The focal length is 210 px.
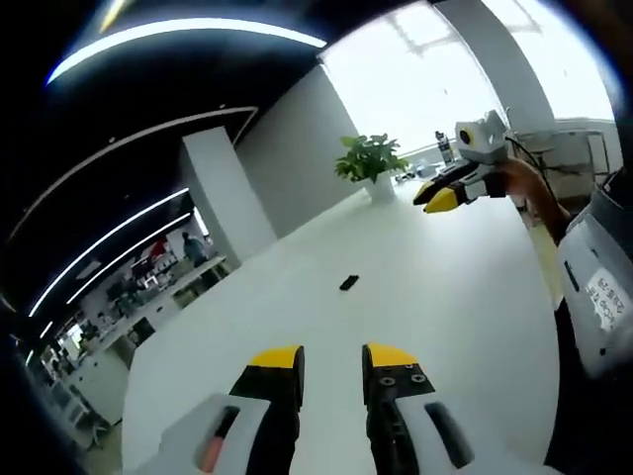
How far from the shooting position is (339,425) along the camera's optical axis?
0.464 ft

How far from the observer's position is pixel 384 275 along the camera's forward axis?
0.361 meters

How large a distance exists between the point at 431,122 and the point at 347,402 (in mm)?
2511

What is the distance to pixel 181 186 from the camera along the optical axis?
12.132ft

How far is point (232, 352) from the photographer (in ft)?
1.075

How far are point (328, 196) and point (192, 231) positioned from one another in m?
3.673

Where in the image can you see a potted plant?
(371, 158)

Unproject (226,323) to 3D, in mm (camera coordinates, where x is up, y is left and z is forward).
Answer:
(-189, 249, 462)

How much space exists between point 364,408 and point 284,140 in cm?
344.9

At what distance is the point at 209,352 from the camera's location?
1.164 feet

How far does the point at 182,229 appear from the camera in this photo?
4.311m

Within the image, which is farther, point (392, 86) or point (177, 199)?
point (177, 199)

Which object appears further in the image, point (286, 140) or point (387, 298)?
point (286, 140)

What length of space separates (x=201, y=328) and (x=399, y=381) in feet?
2.021

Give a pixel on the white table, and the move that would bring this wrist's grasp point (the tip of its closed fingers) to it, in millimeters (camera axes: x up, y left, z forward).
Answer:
(445,327), offset (-38, -136, 69)

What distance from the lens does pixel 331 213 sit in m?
1.300

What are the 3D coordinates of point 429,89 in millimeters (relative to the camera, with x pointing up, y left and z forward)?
(1737, -1141, 1580)

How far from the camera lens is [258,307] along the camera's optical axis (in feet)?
1.546

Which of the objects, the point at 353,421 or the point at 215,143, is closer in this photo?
the point at 353,421
